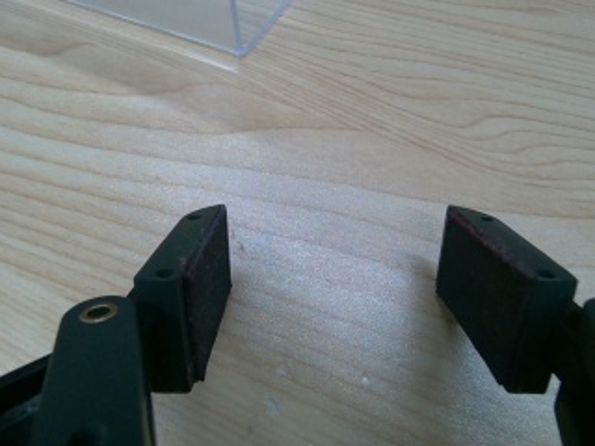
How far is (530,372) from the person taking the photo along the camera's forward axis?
0.222 ft

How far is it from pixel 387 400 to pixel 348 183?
61 millimetres

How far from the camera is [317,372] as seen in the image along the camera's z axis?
9.6 cm

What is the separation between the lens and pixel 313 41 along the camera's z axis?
0.155 metres

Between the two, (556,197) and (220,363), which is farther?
(556,197)

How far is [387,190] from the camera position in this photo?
0.121 meters

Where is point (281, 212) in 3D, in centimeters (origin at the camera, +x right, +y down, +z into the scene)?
(-0.5, -0.3, 11.7)

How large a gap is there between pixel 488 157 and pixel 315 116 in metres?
0.058

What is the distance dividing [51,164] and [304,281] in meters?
0.088

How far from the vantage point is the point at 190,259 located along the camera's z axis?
0.222ft

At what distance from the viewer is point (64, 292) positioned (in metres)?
0.105

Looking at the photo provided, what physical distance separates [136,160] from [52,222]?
3.0 cm

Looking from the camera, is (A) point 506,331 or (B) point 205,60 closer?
(A) point 506,331

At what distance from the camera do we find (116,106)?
0.137 meters

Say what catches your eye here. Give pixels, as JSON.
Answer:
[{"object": "clear rack", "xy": [207, 23]}]

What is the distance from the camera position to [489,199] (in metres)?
0.120

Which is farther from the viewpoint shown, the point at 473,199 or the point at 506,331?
the point at 473,199

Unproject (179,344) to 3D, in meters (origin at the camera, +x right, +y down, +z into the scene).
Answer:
(-0.019, 0.020, 0.066)
